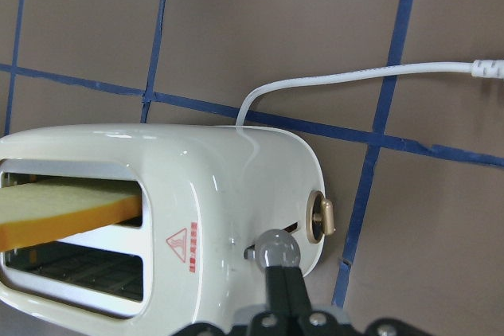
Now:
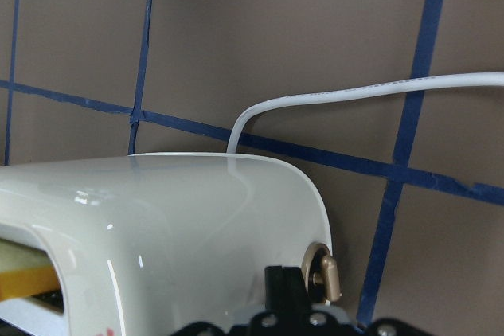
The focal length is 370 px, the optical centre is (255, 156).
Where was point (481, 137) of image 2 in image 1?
[438, 110]
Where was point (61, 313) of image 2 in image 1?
[140, 226]
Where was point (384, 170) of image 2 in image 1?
[365, 137]
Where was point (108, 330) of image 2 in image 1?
[192, 223]
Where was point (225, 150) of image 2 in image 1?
[234, 124]
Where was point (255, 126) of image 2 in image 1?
[260, 105]
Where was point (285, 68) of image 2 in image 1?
[286, 56]
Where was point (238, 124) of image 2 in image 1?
[246, 102]
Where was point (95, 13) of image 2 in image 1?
[108, 4]
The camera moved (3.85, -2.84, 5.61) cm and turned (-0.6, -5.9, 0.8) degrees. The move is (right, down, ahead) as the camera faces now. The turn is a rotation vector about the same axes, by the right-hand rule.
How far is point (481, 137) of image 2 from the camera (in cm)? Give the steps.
In image 1: (438, 110)
Lens distortion: small
With the camera's turn undone = (438, 110) rotated by (0.6, 5.9, -0.8) degrees = (488, 100)
Disparity in y = 100 - 137 = -37 px
Pixels from centre = 100 - 156 = -56 px
Depth = (focal length × move down - pixels from centre × move ahead) / disparity = (370 × (-2.84) - (-56) × 5.61) / (-37) = (-1050.8 - (-314.16)) / (-37) = -736.64 / (-37) = 19.9 cm
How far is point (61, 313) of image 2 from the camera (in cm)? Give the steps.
In image 1: (140, 226)
Lens distortion: small
With the camera's turn undone = (140, 226) rotated by (0.6, 5.9, -0.8) degrees = (182, 222)
Disparity in x = 182 - 61 = 121 px
Pixels from centre = 182 - 255 = -73 px
Depth = (focal length × move right - pixels from centre × move ahead) / disparity = (370 × 3.85 - (-73) × 5.61) / 121 = (1424.5 - (-409.53)) / 121 = 1834.03 / 121 = 15.2 cm
